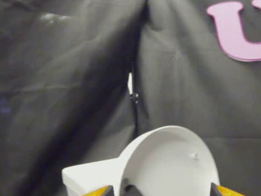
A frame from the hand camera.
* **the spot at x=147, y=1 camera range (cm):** 81.2
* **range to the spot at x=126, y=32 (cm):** 72.5
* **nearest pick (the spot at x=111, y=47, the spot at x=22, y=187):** spot at x=22, y=187
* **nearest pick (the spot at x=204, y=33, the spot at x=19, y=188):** spot at x=19, y=188
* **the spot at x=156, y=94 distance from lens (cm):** 72.9
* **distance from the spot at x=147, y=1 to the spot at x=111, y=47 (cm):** 38.1
